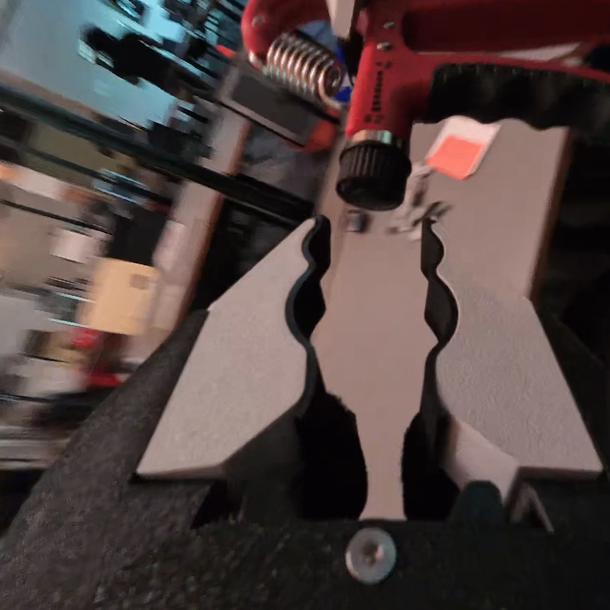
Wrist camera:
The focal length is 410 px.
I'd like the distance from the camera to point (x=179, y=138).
About 349.3 centimeters.
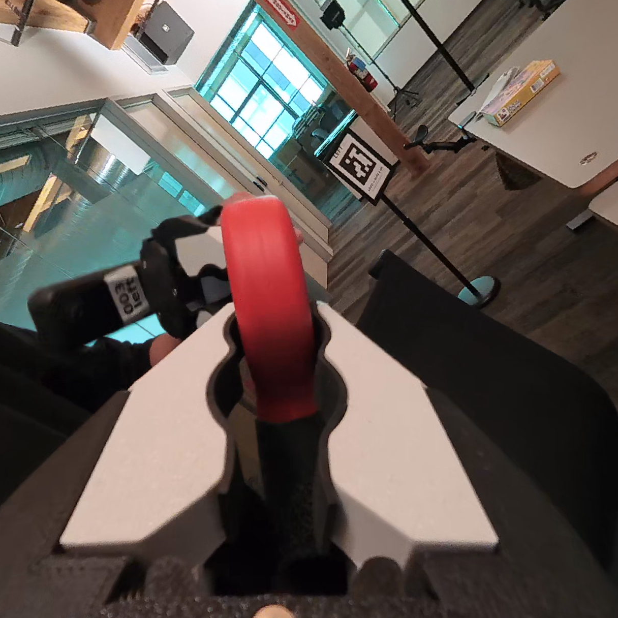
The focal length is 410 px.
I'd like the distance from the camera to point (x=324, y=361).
About 10.5 centimeters.
